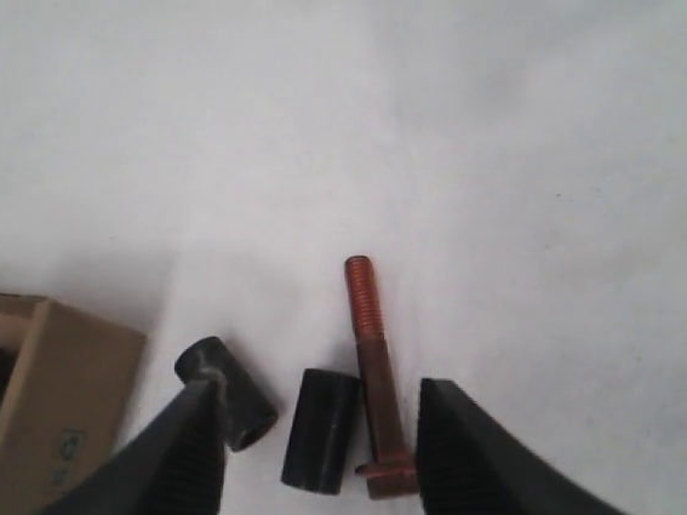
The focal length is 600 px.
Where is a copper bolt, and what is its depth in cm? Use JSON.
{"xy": [376, 377], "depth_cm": 18.6}
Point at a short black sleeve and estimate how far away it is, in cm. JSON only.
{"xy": [324, 429], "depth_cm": 18.0}
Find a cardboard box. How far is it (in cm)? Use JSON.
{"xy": [64, 413], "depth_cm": 18.0}
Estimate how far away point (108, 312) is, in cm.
22.6
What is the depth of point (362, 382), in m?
0.189
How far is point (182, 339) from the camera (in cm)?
21.6
